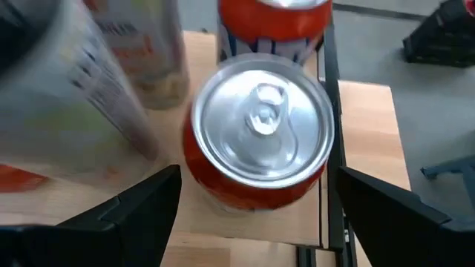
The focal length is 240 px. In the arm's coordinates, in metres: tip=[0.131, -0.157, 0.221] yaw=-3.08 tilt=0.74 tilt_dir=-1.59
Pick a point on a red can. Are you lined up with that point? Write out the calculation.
Red can: at (259, 133)
Going straight down, the gripper lands at: (265, 174)
Gap right in the picture ≈ -0.005 m
Gap up in the picture ≈ 0.011 m
Picture right, in the arm's axes = (cos(yaw), sin(yaw)) = (cos(-3.08), sin(-3.08)) = (-0.998, -0.062)
Picture up, in the arm's axes = (-sin(yaw), cos(yaw)) = (0.062, -0.998)
Move = gap right * picture right + gap up * picture up = -0.005 * (-0.998, -0.062) + 0.011 * (0.062, -0.998) = (0.006, -0.011) m
Target = tip + move = (0.131, -0.157) + (0.006, -0.011) = (0.137, -0.168) m
Length of the move = sqrt(0.006^2 + (-0.011)^2) = 0.013 m
Lined up (within 0.02 m)? 0.013 < 0.02, so yes
